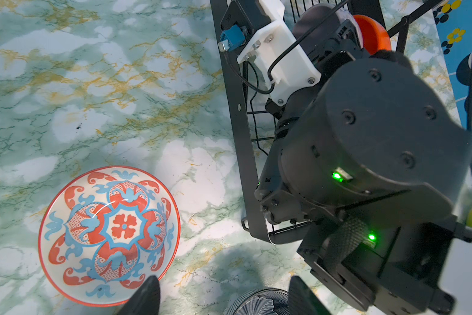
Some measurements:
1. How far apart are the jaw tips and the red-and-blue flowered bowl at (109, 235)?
roughly 194 mm
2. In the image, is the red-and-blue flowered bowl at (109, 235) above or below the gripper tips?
above
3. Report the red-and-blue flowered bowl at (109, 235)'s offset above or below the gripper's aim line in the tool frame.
down by 82 mm
